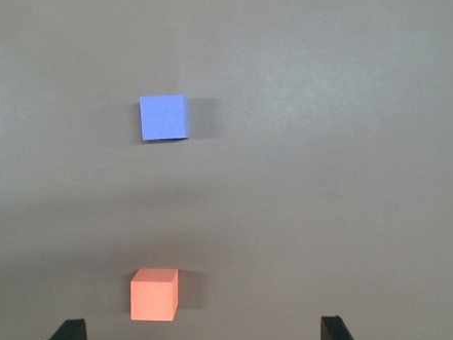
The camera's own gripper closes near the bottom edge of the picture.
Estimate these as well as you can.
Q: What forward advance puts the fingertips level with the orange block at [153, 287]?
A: The approach depth from the fingertips to the orange block at [153, 287] is about 40.0 centimetres.
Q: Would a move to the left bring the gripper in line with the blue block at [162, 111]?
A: Yes
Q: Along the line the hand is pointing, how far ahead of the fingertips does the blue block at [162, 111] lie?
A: To be level with the blue block at [162, 111], the gripper must still advance 39.4 centimetres.
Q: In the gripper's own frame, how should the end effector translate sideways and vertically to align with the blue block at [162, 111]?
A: The alignment correction needed for the blue block at [162, 111] in the gripper's frame is 7.8 centimetres to the left and 10.9 centimetres up.
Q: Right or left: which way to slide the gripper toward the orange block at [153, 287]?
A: To bring the tool in line with the orange block at [153, 287], nudge it left.
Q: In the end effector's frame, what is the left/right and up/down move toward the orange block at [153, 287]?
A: To line the gripper up with the orange block at [153, 287] in its own frame, it should move 9.7 centimetres to the left and 14.2 centimetres down.
